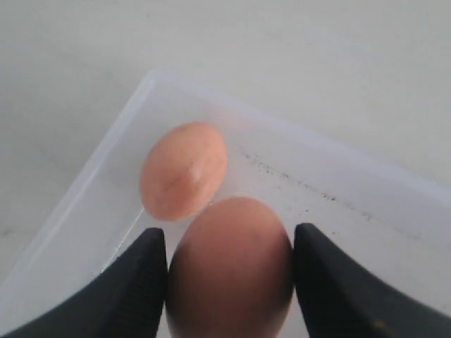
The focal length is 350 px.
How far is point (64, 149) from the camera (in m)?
0.259
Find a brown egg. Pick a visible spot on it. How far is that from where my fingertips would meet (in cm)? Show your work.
Where the fingertips would meet: pixel (228, 253), depth ~ 12.0 cm
Brown egg: pixel (230, 285), depth ~ 9.9 cm
Ahead = object depth - fingertip depth = 9.9 - 12.0 = -2.1 cm
Right of the fingertips ~ 0.0 cm
Down from the fingertips ~ 0.3 cm
Distance = sqrt(ahead**2 + right**2 + down**2) = sqrt((-2.1)**2 + 0.0**2 + 0.3**2) = 2.1 cm
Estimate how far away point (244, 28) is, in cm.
26.1
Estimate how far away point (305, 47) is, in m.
0.243
